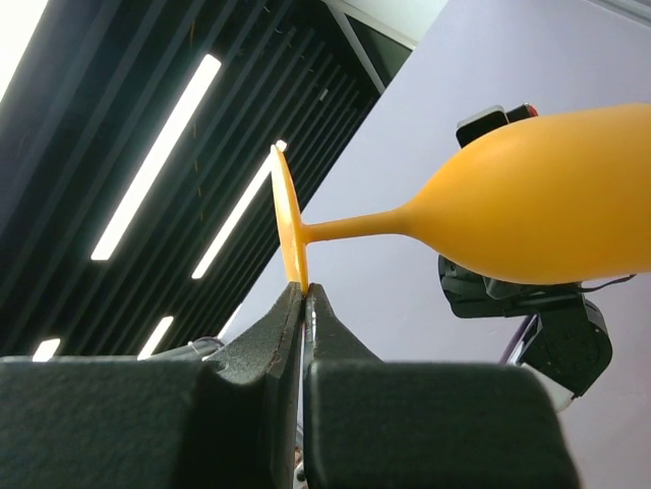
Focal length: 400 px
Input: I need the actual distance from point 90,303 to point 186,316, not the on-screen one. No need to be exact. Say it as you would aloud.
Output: Ninety-four centimetres.
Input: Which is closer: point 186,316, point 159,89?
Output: Point 159,89.
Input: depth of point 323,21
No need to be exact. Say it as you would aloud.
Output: Two hundred twenty centimetres.
